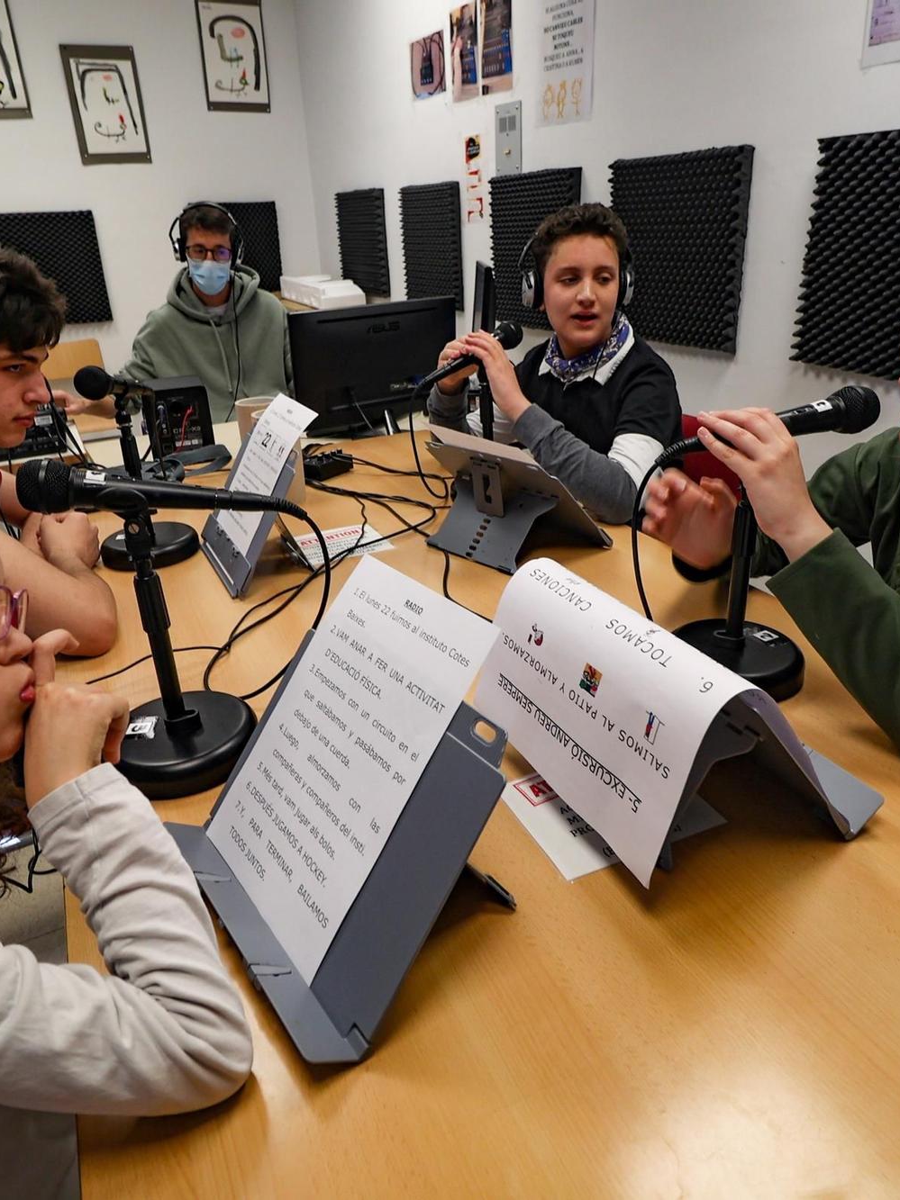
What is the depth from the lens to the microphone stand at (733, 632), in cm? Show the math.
Edge pixels: (747, 502), (679, 639)
True size parallel to the image plane ≈ 20.2 cm
Apparent size = √((747 - 679)² + (639 - 502)²) = 153 px
Focal length ≈ 820 px
Distance = focal length × true size / apparent size = 820 × 20.2 / 153 = 108.3 cm
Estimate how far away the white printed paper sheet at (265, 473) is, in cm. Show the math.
Edge pixels: (293, 399), (233, 546)
True size parallel to the image plane ≈ 27.1 cm
Apparent size = √((293 - 233)² + (546 - 399)²) = 159 px
Distance = focal length × true size / apparent size = 820 × 27.1 / 159 = 139.8 cm
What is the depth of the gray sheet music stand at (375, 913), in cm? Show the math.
Edge pixels: (189, 863), (505, 734)
True size parallel to the image plane ≈ 26.7 cm
Apparent size = √((505 - 189)² + (863 - 734)²) = 341 px
Distance = focal length × true size / apparent size = 820 × 26.7 / 341 = 64.2 cm
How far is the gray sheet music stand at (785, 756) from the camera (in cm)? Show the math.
Edge pixels: (679, 800), (882, 800)
True size parallel to the image plane ≈ 20.1 cm
Apparent size = 882 - 679 = 203 px
Distance = focal length × true size / apparent size = 820 × 20.1 / 203 = 81.2 cm
